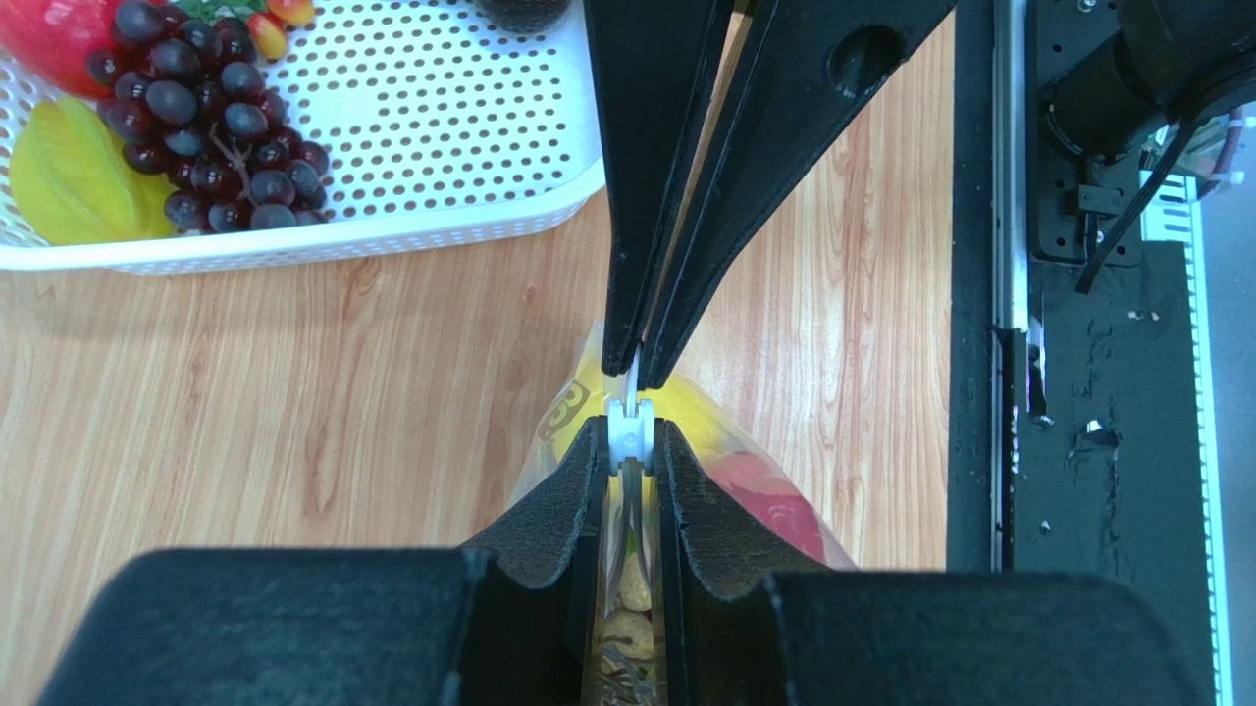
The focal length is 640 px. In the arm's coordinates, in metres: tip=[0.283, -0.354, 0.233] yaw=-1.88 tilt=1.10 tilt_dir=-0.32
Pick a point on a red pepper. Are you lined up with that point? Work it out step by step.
Red pepper: pixel (54, 30)
Spot straight below the gripper: (633, 440)
Gap right in the image ≈ -0.296 m
Gap up in the image ≈ 0.216 m
Image right, in the arm's axes = (cos(yaw), sin(yaw)) = (cos(-1.88), sin(-1.88)) = (-0.304, -0.953)
Image up, in the arm's axes = (-sin(yaw), cos(yaw)) = (0.953, -0.304)
Move = gap right · image right + gap up · image up = -0.296 · (-0.304, -0.953) + 0.216 · (0.953, -0.304) = (0.296, 0.216) m
Target = tip + move = (0.283, -0.354) + (0.296, 0.216) = (0.579, -0.138) m
Distance to move = √(0.296² + 0.216²) = 0.366 m
Lined up (within 0.02 m)? 0.366 ≥ 0.02, so no
